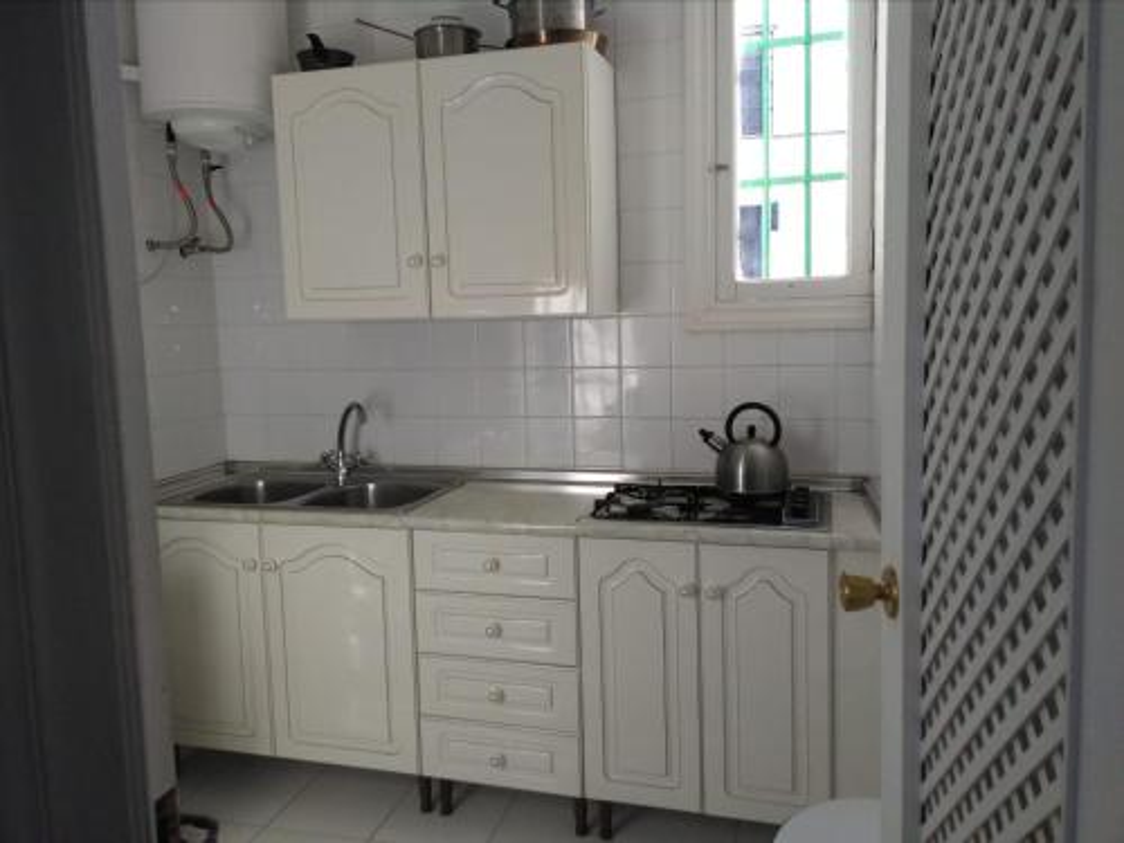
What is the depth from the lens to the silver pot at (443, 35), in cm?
232.4
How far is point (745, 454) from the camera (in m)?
2.22
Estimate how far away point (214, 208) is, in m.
2.81
